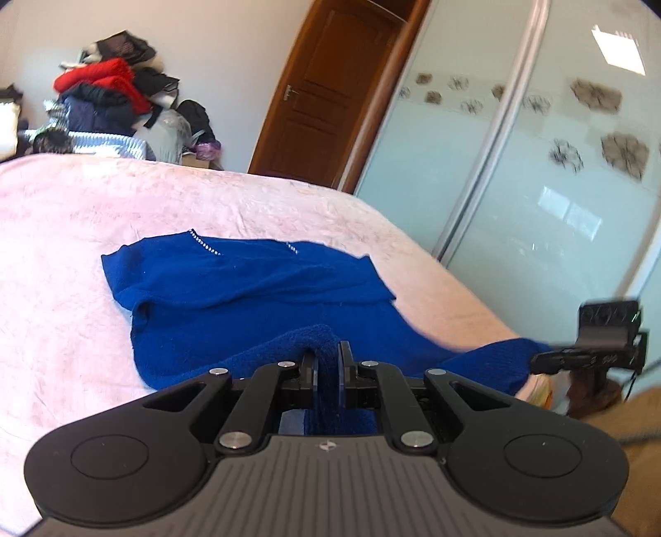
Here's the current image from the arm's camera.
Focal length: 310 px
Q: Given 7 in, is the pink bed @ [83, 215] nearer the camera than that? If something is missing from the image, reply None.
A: no
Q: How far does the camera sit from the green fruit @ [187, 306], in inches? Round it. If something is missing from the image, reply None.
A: None
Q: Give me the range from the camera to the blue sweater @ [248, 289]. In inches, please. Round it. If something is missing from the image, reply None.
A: approximately 16 in
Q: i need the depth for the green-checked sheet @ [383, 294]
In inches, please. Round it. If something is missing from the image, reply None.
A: None
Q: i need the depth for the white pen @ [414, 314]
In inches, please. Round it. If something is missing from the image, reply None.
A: None
